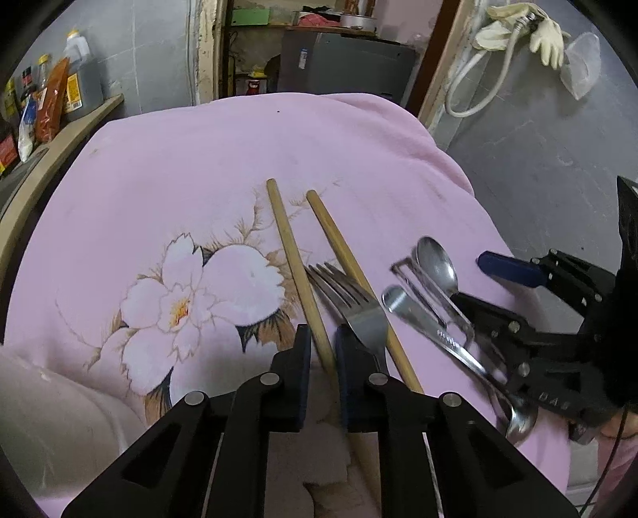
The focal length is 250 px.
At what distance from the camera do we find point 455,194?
0.216 m

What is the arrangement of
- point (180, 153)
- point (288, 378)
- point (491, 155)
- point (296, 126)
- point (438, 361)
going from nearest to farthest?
point (288, 378)
point (438, 361)
point (180, 153)
point (296, 126)
point (491, 155)

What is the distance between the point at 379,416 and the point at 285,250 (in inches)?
4.23

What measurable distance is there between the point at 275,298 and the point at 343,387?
6.4 cm

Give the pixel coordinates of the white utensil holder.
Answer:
[44, 407]

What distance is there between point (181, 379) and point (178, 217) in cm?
10.6

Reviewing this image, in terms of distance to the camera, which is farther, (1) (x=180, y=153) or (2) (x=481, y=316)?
(1) (x=180, y=153)

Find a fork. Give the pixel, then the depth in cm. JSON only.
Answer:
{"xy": [359, 311], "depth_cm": 12.3}

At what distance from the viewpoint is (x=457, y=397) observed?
64 millimetres

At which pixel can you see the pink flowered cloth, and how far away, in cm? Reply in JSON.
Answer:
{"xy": [191, 167], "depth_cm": 17.4}

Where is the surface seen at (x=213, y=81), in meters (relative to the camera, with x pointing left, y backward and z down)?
(0.268, -0.433, -0.470)

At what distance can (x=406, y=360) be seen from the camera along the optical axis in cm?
11.9

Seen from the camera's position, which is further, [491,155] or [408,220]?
[491,155]

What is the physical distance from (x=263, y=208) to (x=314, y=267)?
0.186ft

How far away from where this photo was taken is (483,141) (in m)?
0.602

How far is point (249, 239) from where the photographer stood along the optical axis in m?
0.146

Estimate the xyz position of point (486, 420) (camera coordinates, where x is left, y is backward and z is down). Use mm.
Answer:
(-51, -52, 47)

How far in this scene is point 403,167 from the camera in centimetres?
22.3

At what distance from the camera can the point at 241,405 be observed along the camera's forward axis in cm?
6.4

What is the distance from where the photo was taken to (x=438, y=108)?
623 millimetres
